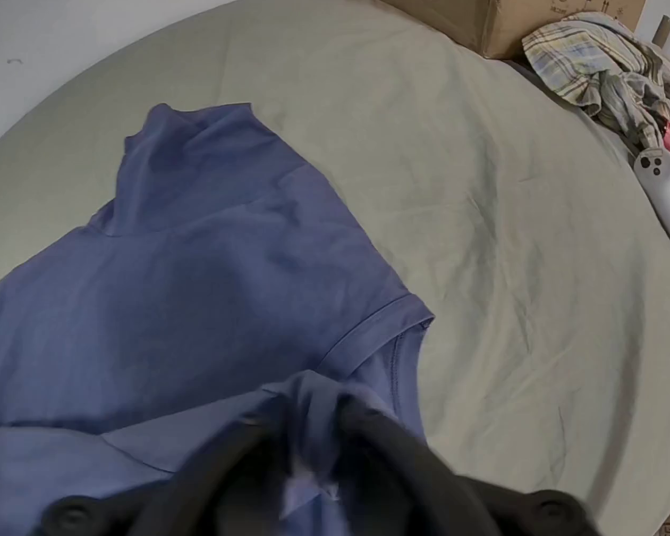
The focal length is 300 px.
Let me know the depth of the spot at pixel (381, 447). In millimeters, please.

Maybe 69 millimeters.

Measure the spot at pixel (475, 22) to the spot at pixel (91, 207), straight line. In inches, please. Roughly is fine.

22 inches or so.

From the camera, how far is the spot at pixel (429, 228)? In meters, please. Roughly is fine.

The spot at pixel (429, 228) sits about 0.22 meters away.

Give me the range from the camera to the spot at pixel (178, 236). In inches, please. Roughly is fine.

8 inches or so.

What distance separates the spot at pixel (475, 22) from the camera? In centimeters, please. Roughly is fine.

Approximately 32 centimeters.

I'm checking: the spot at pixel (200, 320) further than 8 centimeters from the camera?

yes

